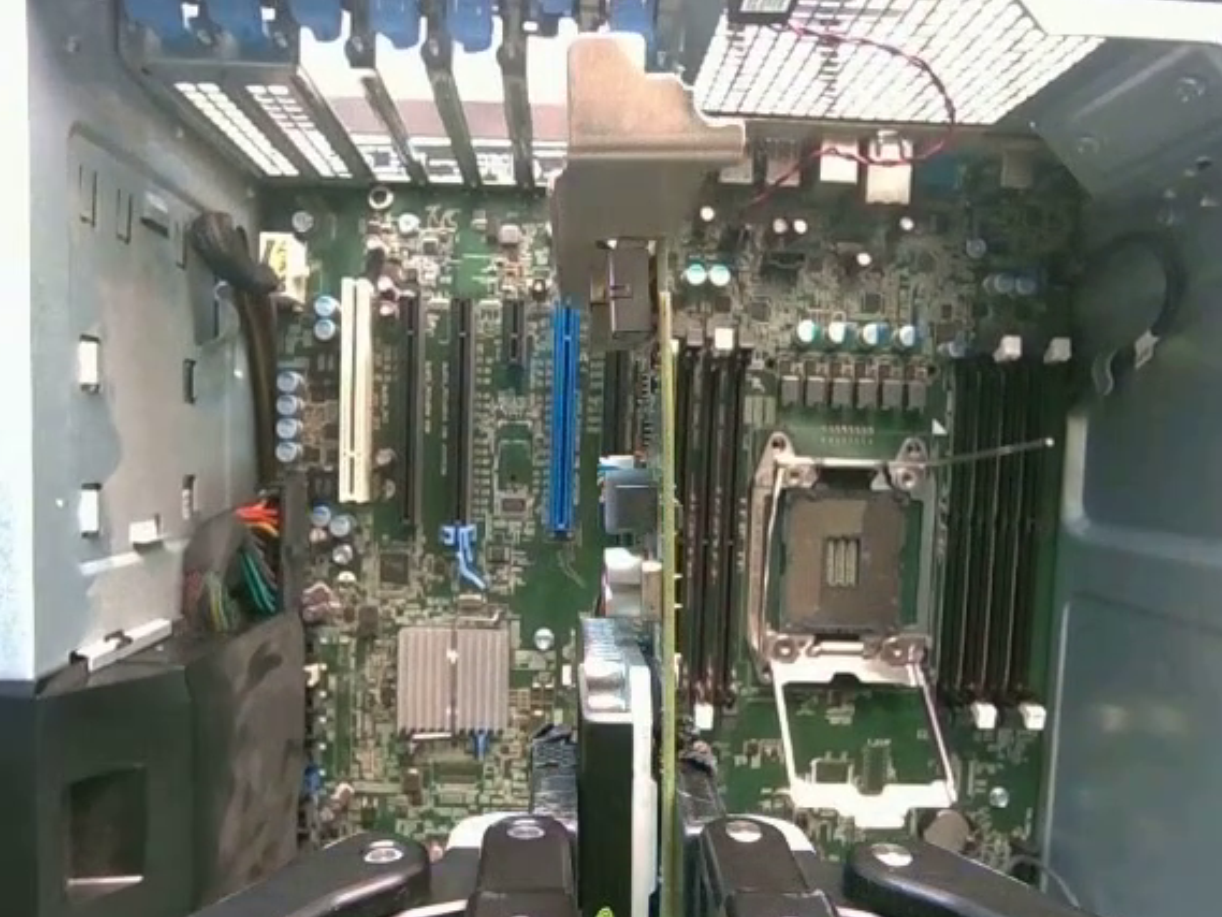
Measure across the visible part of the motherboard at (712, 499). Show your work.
Actual span: about 30.5 cm
Endpoints: (310, 488), (1055, 510)
Span in pixels = sqrt((1055 - 310)^2 + (510 - 488)^2) = 745 px
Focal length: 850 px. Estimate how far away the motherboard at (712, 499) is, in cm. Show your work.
Depth = focal length * actual span / span in pixels = 850 * 30.5 / 745 = 34.8 cm
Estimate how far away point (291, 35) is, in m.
0.223
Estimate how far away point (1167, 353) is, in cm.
29.3
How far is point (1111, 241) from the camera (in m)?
0.317
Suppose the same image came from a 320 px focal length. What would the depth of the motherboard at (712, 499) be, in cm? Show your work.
Depth = focal length * actual span / span in pixels = 320 * 30.5 / 745 = 13.1 cm
